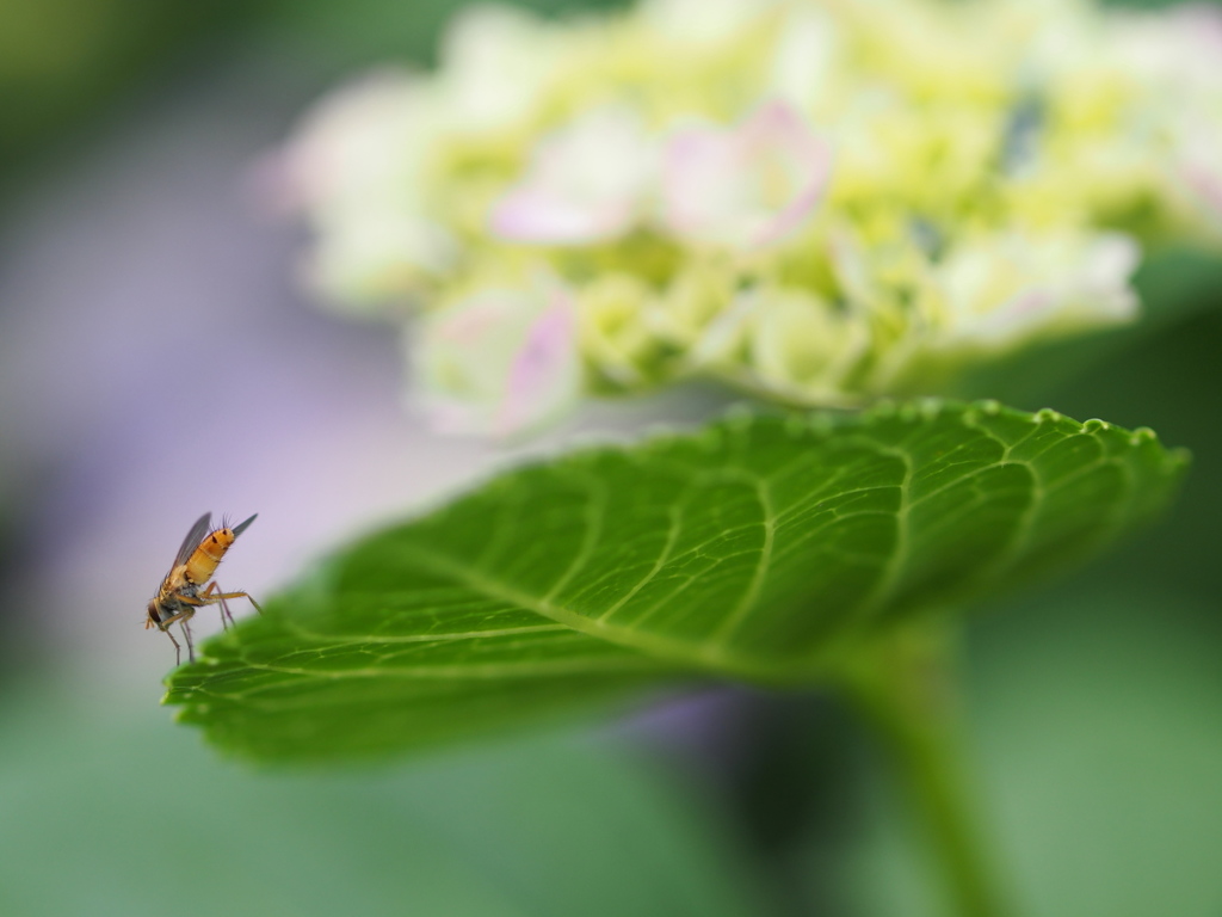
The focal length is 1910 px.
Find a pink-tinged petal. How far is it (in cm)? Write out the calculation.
Pixel: (745, 180)
Edges: (662, 208), (829, 149)
Size in pixels = √((829 - 662)² + (208 - 149)²) = 177 px
Real size ≈ 1.1 cm
Depth = focal length × real size / size in pixels = 1910 × 1.1 / 177 = 11.9 cm
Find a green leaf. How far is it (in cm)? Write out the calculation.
Pixel: (665, 571)
Edges: (166, 696), (1178, 454)
Size in pixels = √((1178 - 166)² + (696 - 454)²) = 1041 px
Real size ≈ 5.8 cm
Depth = focal length × real size / size in pixels = 1910 × 5.8 / 1041 = 10.6 cm
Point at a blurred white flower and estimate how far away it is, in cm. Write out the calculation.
Pixel: (1031, 289)
Edges: (929, 318), (1134, 269)
Size in pixels = √((1134 - 929)² + (318 - 269)²) = 211 px
Real size ≈ 1.3 cm
Depth = focal length × real size / size in pixels = 1910 × 1.3 / 211 = 11.8 cm
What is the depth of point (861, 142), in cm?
11.8
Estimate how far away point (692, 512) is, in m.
0.099
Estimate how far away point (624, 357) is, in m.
0.117
